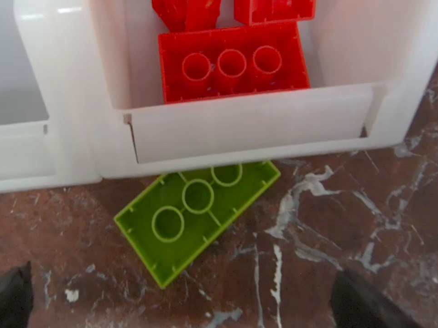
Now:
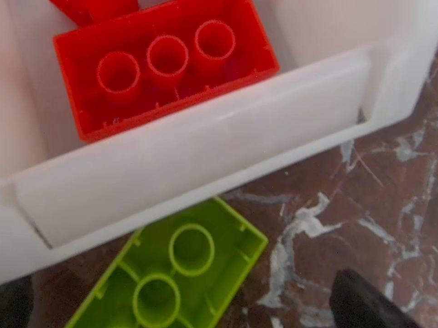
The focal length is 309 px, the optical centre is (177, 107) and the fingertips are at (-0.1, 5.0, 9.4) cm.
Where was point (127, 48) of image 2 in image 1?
[205, 52]
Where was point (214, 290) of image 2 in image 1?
[238, 199]
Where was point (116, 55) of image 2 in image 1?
[197, 55]
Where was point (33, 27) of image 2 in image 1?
[139, 22]
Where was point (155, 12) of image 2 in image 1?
[228, 32]
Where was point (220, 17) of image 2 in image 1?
[273, 45]
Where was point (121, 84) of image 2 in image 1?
[196, 75]
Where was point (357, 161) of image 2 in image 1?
[360, 150]
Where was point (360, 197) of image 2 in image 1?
[358, 176]
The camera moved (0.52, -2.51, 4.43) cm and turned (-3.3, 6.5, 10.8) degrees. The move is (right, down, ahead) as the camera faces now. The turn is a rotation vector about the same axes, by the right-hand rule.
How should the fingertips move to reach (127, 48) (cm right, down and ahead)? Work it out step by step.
Same point in image 1: (205, 52)
Lens distortion: small, but non-square pixels can throw off triangulation
Depth ≈ 10.2 cm
Right of the camera ≈ -1.6 cm
Down from the camera ≈ -1.8 cm
From the fingertips = (right, down, depth) − fingertips = (-1.6, -1.8, 10.2) − (-0.1, 5.0, 9.4) = (-1.5, -6.8, 0.8) cm
Would the fingertips close on that exact spot? no
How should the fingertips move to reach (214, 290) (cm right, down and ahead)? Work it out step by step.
Same point in image 1: (238, 199)
Lens distortion: small
Corrected for the turn = (238, 199) rotated by (3.3, -6.5, -10.8) degrees = (216, 169)
Parallax in y = 169 − 290 = -121 px
Pixels from centre = 169 − 107 = 62 px
Depth = (focal length × move down − pixels from centre × move ahead) / parallax = (309 × (-2.51) − 62 × 4.43) / (-121) = (-775.59 − 274.66) / (-121) = -1050.25 / (-121) = 8.7 cm
Right of the camera ≈ 1.1 cm
Down from the camera ≈ 4.8 cm
From the fingertips = (right, down, depth) − fingertips = (1.1, 4.8, 8.7) − (-0.1, 5.0, 9.4) = (1.2, -0.2, -0.7) cm
Would the fingertips close on that exact spot? yes
